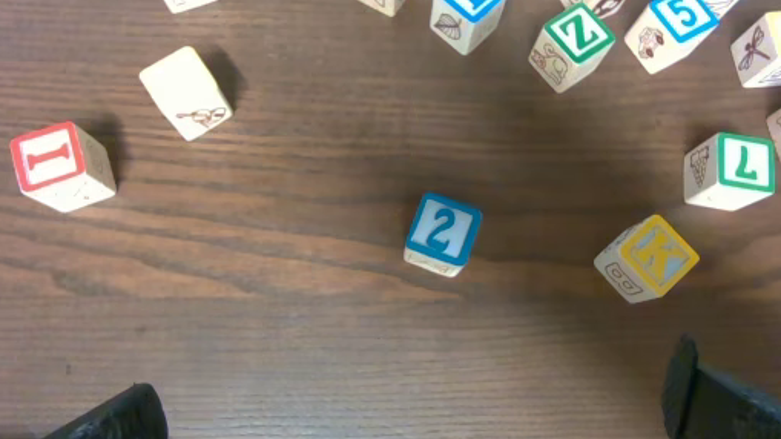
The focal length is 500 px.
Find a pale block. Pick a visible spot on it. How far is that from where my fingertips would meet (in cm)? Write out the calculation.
Where the fingertips would meet: pixel (403, 420), depth ≈ 9.5 cm
Pale block: pixel (63, 171), depth ≈ 23.3 cm
Forward = object depth - fingertip depth = 23.3 - 9.5 = 13.8 cm
Right of the fingertips ≈ -16.1 cm
Down from the fingertips ≈ -6.6 cm
Straight-line distance = sqrt(forward^2 + right^2 + down^2) = sqrt(13.8^2 + (-16.1)^2 + (-6.6)^2) = 22.2 cm
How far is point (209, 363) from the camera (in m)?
0.246
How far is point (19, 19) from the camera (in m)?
0.288
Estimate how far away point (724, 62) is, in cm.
30.2
